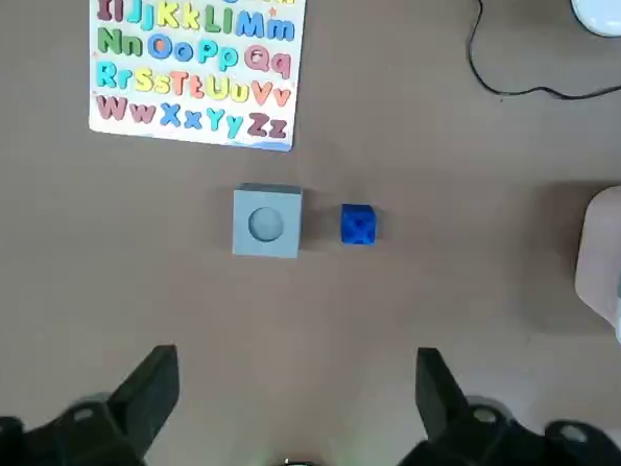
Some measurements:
Question: What horizontal-and-vertical displacement aligns the gripper with the small blue toy @ column 359, row 218? No need to be exact.
Answer: 2 inches to the right; 0 inches up

Question: The small blue toy @ column 359, row 218 — how far ahead of the fingertips along the approach axis? No need to be exact.
Answer: 16 inches

